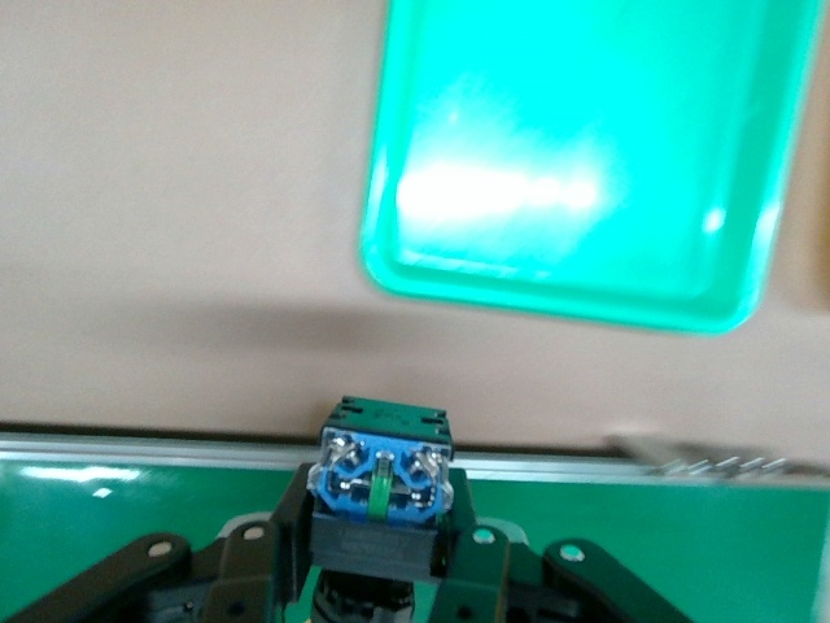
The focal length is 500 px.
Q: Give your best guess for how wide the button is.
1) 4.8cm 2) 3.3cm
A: 2
